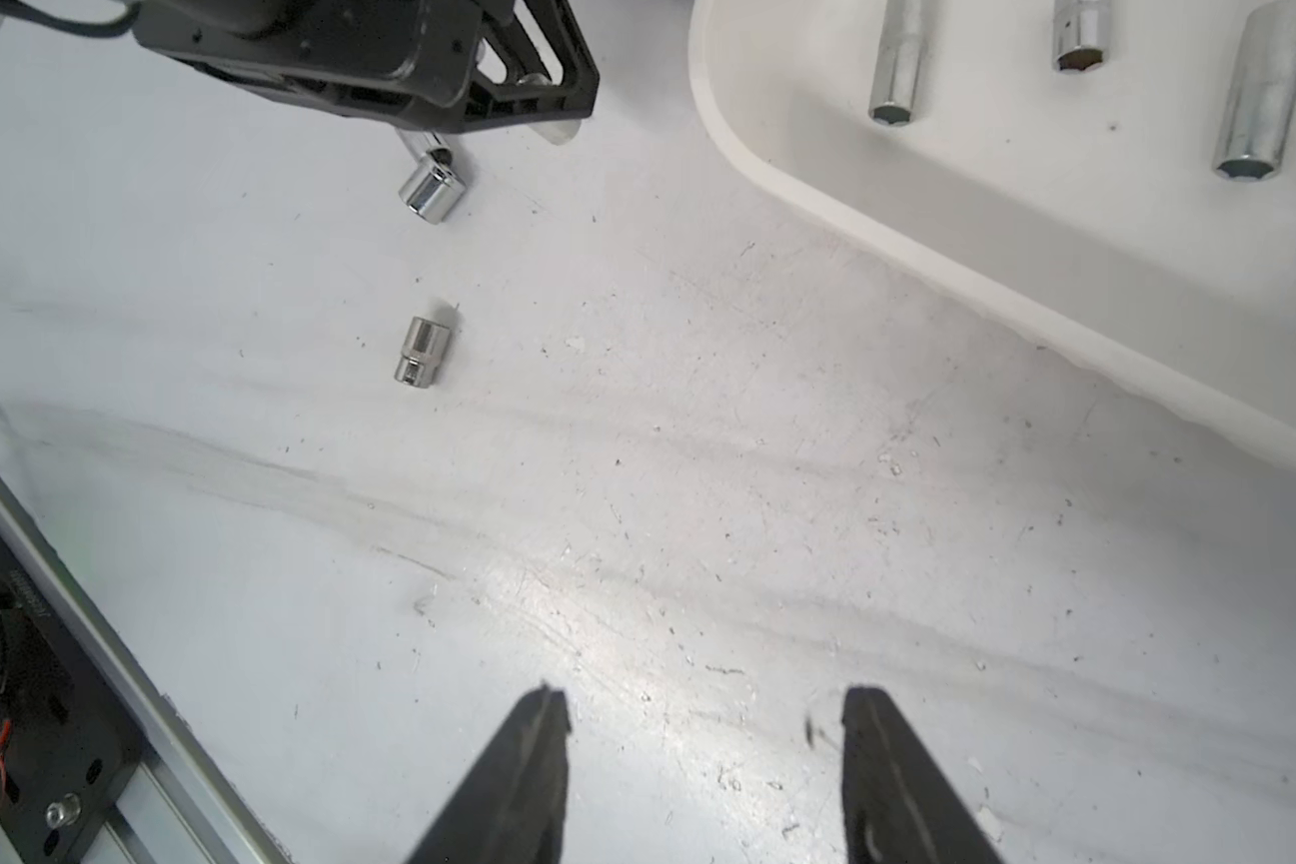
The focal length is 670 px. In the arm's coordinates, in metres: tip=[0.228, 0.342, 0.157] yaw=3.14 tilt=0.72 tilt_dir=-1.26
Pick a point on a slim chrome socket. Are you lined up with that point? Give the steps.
Slim chrome socket: pixel (1279, 32)
Spot straight below the gripper: (820, 594)
Error right in the picture ≈ 0.149 m
Error up in the picture ≈ 0.162 m
Picture right, in the arm's axes = (cos(yaw), sin(yaw)) = (cos(3.14), sin(3.14)) = (-1.000, 0.002)
Picture up, in the arm's axes = (-sin(yaw), cos(yaw)) = (-0.002, -1.000)
Move = error right × picture right + error up × picture up = 0.149 × (-1.000, 0.002) + 0.162 × (-0.002, -1.000) = (-0.149, -0.162) m
Target = tip + move = (0.228, 0.342) + (-0.149, -0.162) = (0.079, 0.180) m
Distance to move = √((-0.149)² + (-0.162)²) = 0.220 m
Lined up (within 0.02 m)? 0.220 ≥ 0.02, so no
